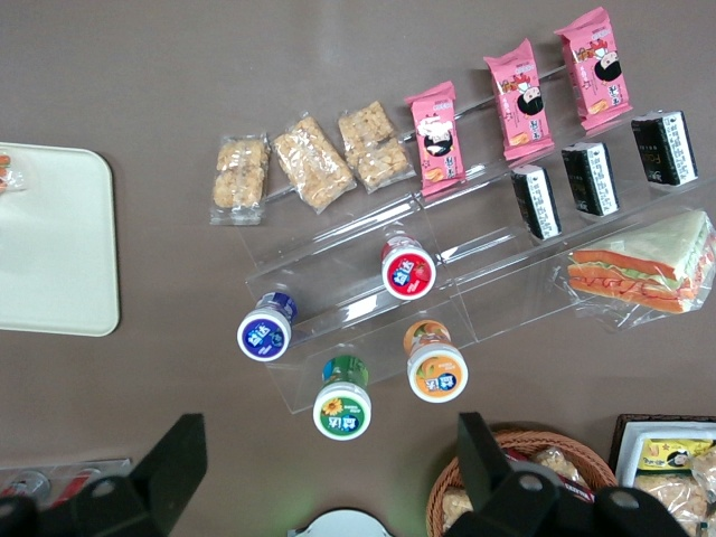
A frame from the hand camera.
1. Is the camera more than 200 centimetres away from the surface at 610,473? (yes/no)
No
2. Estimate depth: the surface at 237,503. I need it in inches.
27.9
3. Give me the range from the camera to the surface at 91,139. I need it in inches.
22.5
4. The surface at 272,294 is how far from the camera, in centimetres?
51.6
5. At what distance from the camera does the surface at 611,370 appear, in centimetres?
64.9
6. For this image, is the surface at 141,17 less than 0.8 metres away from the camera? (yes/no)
Yes
